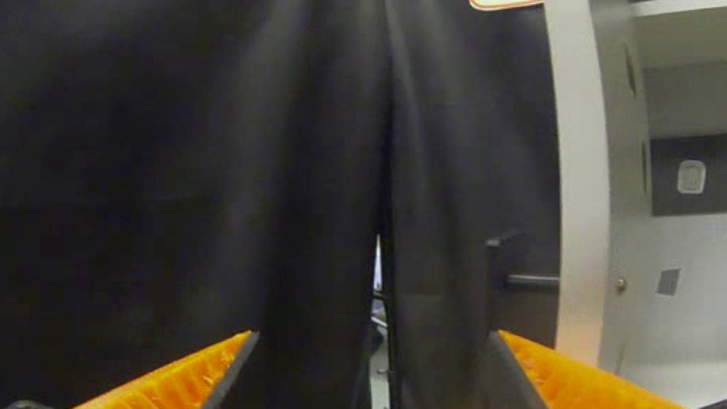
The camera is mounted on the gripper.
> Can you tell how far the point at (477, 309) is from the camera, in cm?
74.9 centimeters
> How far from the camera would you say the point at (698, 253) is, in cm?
48.6 centimeters
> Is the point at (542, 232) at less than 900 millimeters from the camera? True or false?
true
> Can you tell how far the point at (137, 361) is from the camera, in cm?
44.1 centimeters
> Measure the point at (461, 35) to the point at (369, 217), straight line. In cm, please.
38.5 centimeters
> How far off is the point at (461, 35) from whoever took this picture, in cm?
69.8 centimeters
